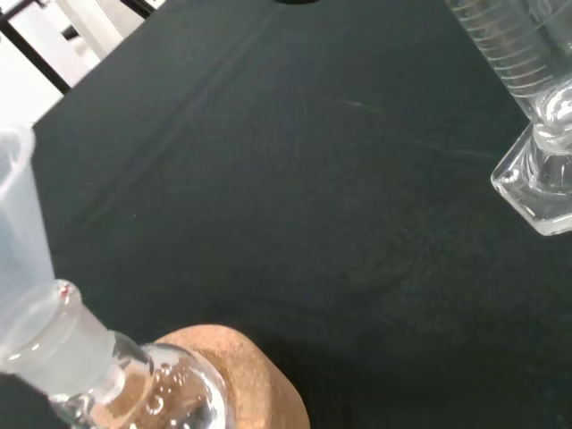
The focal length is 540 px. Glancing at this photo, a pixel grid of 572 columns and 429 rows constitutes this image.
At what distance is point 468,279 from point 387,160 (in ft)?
0.290

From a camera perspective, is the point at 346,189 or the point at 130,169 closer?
the point at 346,189

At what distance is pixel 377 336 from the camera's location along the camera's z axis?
20.3cm

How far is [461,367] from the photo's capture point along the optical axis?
180 mm

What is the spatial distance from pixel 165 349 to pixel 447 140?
16.4 centimetres

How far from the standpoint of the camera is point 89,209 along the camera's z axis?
384 mm

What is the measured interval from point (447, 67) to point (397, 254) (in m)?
0.134

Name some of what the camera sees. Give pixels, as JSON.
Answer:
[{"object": "cork ring", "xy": [224, 375]}, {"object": "clear glass graduated cylinder", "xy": [537, 107]}, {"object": "clear funnel", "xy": [17, 267]}]

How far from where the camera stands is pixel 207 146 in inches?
14.62

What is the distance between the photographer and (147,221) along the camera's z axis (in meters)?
0.338

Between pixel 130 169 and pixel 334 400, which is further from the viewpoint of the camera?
pixel 130 169

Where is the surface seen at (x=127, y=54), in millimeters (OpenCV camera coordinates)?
(-176, -176, 602)

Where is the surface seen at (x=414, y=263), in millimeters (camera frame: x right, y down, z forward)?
(50, 19, 219)

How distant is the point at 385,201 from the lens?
252mm

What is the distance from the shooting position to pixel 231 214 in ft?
0.990

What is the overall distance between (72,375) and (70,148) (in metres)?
0.374

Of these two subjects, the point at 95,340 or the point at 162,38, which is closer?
the point at 95,340

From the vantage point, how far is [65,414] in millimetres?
156
